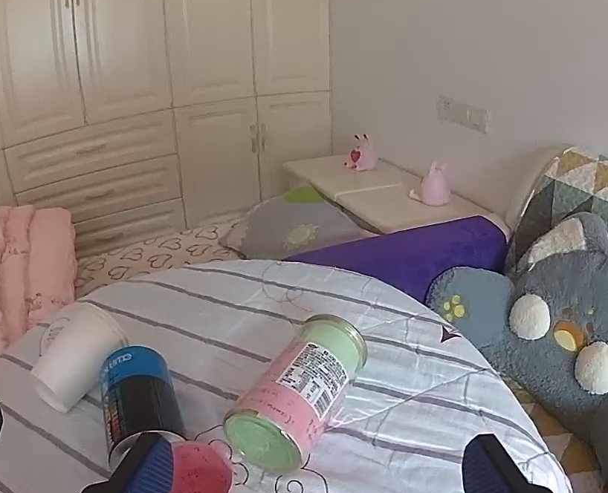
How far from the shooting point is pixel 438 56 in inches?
59.48

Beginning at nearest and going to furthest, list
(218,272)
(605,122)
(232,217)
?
(218,272) < (605,122) < (232,217)

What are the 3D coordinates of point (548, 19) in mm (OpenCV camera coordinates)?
(670, -675, 1056)

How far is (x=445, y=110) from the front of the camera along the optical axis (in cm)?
155.0

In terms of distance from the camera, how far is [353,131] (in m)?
2.156

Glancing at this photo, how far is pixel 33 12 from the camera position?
5.077ft

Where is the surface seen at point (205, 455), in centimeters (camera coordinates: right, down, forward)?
(-6.3, 12.9, 26.2)

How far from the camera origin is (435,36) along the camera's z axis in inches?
59.08

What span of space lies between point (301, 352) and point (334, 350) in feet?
0.095

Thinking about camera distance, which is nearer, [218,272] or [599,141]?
[218,272]

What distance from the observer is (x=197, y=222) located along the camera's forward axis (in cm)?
225.7

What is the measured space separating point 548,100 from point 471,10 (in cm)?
42.9

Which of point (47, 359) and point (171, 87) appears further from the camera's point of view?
point (171, 87)

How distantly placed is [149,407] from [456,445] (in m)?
0.246

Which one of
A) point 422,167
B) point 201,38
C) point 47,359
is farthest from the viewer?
point 201,38

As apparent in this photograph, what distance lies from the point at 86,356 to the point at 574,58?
4.211ft

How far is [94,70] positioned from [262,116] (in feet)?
2.752

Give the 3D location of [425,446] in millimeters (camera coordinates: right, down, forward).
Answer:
(99, 160, 337)

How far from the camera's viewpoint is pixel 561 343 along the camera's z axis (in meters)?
0.745

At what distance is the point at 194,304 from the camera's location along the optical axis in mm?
543

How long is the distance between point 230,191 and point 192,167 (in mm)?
237

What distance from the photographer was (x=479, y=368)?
42.7 cm

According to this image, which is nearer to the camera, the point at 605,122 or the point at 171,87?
the point at 605,122
